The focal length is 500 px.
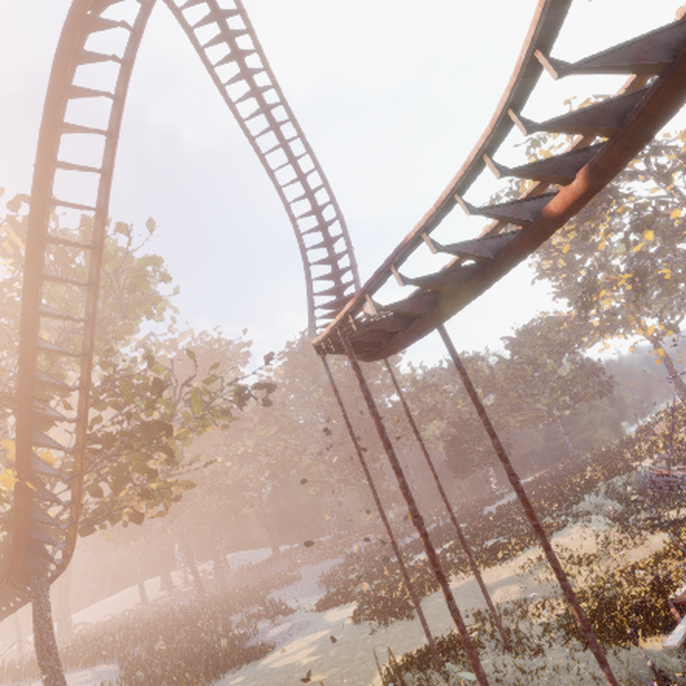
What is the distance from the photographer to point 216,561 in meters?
67.6

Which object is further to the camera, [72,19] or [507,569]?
[507,569]

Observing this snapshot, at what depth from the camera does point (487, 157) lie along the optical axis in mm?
5912

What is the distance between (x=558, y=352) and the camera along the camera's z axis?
209ft

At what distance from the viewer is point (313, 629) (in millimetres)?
28740

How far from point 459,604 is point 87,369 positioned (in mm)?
19045

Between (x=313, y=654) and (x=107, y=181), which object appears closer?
(x=107, y=181)

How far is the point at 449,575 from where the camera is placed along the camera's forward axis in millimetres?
28130

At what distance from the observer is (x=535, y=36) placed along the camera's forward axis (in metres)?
4.38

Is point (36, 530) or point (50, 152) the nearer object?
point (50, 152)

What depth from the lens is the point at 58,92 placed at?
1096cm

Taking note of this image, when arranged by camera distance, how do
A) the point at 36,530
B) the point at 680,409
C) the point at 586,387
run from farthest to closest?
the point at 586,387 → the point at 680,409 → the point at 36,530

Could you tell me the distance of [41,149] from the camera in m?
11.0

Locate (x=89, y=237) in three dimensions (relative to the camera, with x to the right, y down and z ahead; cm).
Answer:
(-859, -364, 1644)

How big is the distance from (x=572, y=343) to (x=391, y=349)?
59.9 meters

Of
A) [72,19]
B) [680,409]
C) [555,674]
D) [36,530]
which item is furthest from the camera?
[680,409]

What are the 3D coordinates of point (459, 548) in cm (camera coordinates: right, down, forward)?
(775, 1353, 3435)

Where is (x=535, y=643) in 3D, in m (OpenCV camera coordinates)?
(5.48, 8.48, 14.93)

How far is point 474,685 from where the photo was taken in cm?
1412

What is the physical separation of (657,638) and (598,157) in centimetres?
1362

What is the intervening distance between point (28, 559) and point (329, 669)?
39.3 feet

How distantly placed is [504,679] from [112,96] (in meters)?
18.0

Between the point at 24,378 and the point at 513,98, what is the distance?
12.6m
